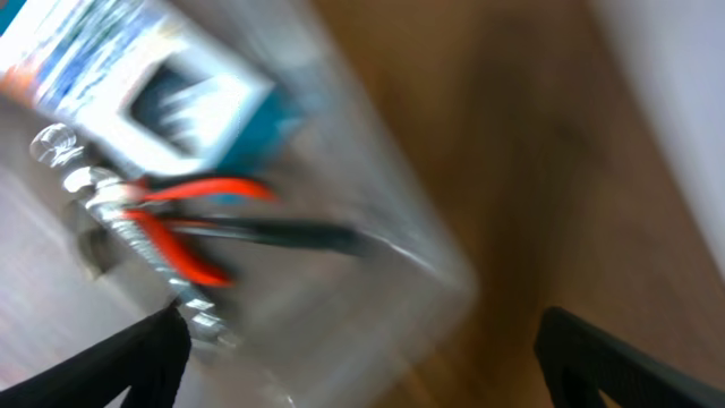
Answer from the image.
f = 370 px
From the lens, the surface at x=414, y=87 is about 30cm away.
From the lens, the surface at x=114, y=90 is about 21cm away.
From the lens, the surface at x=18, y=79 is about 20cm away.
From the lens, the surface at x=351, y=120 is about 29cm away.
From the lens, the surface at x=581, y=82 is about 35cm away.
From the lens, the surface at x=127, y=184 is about 25cm away.
